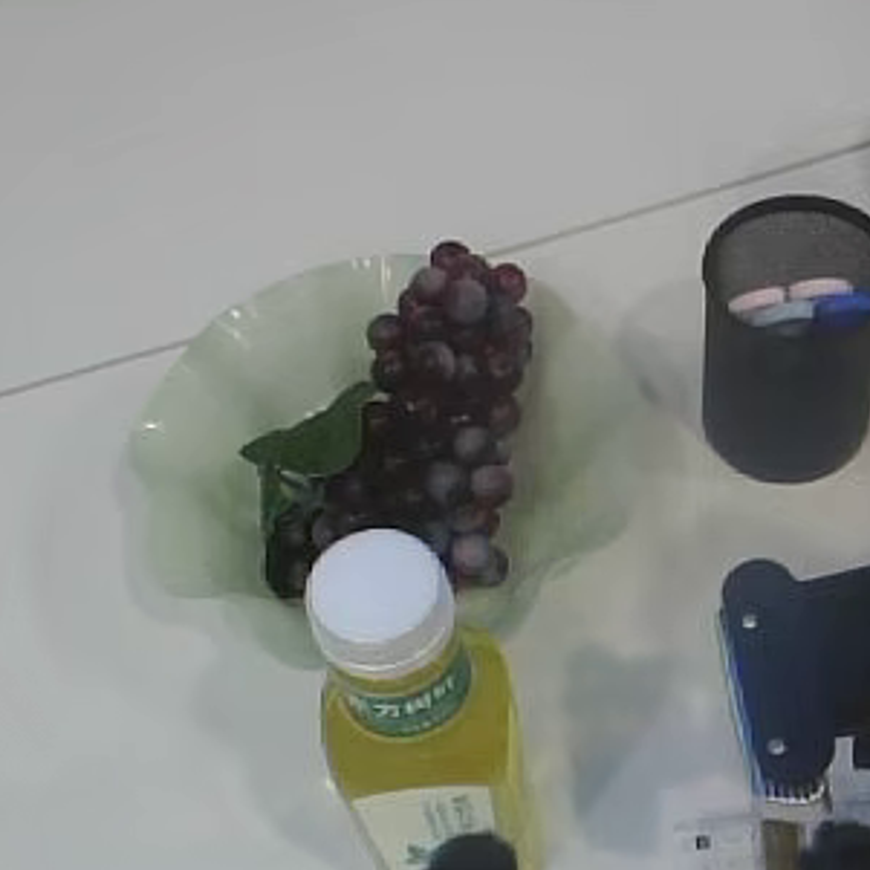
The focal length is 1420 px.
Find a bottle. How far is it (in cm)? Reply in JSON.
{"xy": [417, 718], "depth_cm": 42.9}
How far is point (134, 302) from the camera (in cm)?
73.2
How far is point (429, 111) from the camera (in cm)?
80.2
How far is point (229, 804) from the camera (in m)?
0.584
